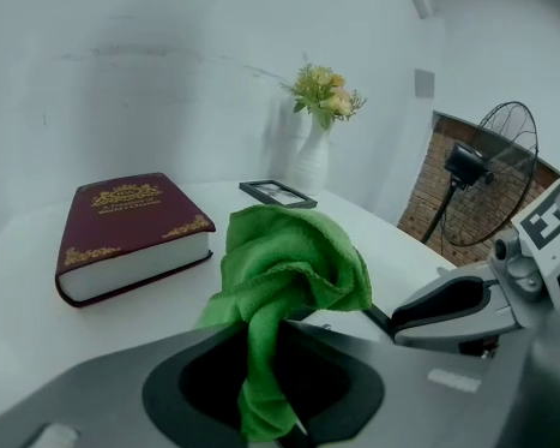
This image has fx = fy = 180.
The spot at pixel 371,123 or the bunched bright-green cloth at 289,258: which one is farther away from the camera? spot at pixel 371,123
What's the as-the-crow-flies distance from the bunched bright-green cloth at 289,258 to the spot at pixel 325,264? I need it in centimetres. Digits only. 2.0
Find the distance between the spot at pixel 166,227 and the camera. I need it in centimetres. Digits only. 15.5
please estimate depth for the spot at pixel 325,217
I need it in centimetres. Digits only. 10.7
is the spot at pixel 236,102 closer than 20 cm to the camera No
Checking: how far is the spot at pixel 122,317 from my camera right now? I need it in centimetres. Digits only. 10.6
